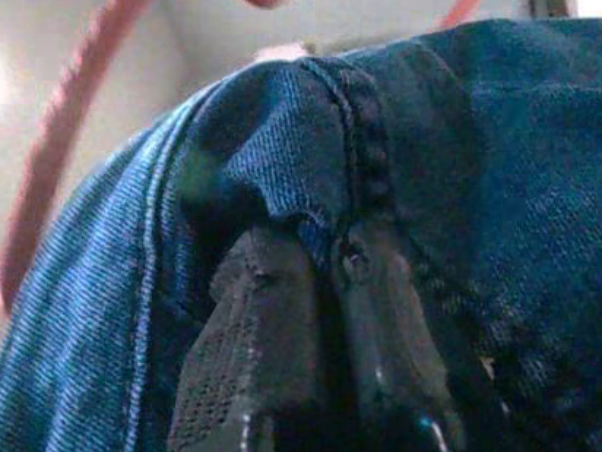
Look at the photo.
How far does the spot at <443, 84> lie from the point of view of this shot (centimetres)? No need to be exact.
The range from the camera to the spot at <443, 84> is 12 centimetres.
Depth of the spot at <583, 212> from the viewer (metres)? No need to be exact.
The z-distance from the camera to the spot at <583, 212> is 0.10 metres.
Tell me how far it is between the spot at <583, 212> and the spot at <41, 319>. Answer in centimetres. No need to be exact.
The direct distance between the spot at <583, 212> and the spot at <41, 319> works out to 9 centimetres.
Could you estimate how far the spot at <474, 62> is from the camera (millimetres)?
The camera sees the spot at <474, 62> at a depth of 132 millimetres.
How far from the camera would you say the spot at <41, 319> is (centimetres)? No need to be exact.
The camera sees the spot at <41, 319> at a depth of 9 centimetres.
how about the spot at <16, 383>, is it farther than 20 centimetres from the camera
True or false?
False.
